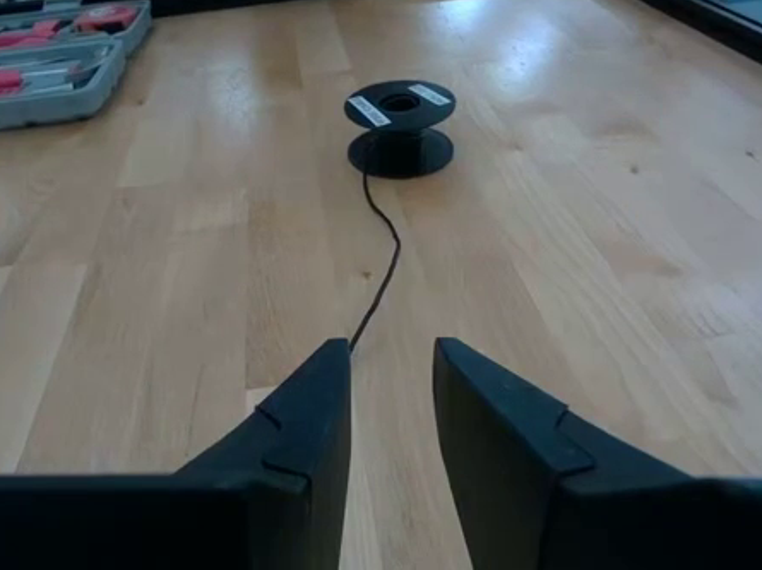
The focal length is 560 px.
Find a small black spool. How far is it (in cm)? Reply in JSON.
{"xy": [399, 151], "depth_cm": 35.8}
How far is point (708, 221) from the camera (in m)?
0.291
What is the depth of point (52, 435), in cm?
22.3
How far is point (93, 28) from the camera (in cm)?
55.8
